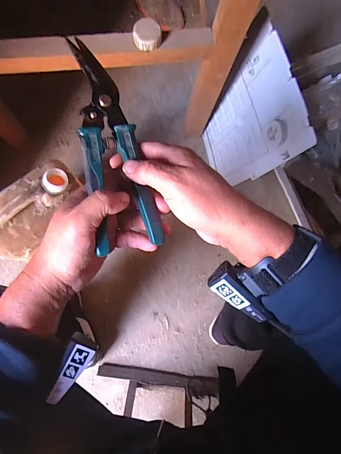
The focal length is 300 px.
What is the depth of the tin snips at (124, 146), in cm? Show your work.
Opposite edges: (74, 36), (105, 256)
Actual size ~ 22.2 cm
Size in the image = sqrt((105 - 74)**2 + (256 - 36)**2) = 222 px
Depth = focal length * actual size / size in the image = 300 * 22.2 / 222 = 30.0 cm
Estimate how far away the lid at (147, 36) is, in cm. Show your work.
Opposite edges: (147, 17), (147, 51)
Actual size ~ 5.4 cm
Size in the image = 51 - 17 = 34 px
Depth = focal length * actual size / size in the image = 300 * 5.4 / 34 = 47.6 cm
